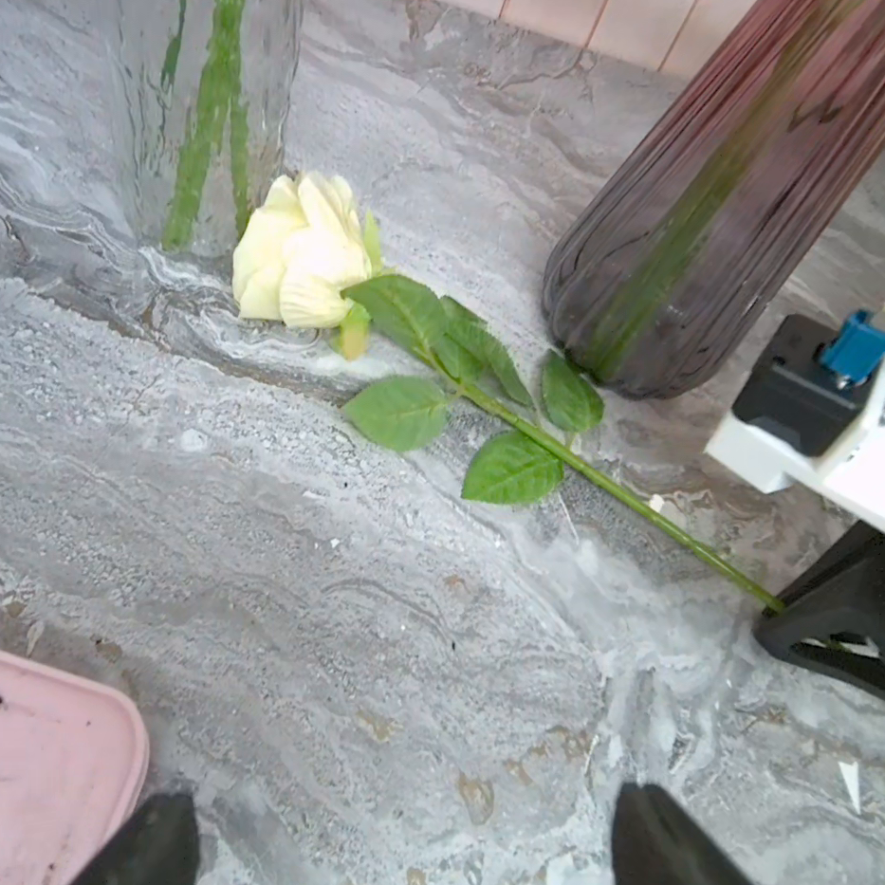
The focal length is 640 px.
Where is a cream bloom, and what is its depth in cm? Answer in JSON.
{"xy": [303, 259], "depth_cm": 27.5}
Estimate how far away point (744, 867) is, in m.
0.236
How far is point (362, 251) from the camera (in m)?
0.282
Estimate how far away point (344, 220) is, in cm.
27.8
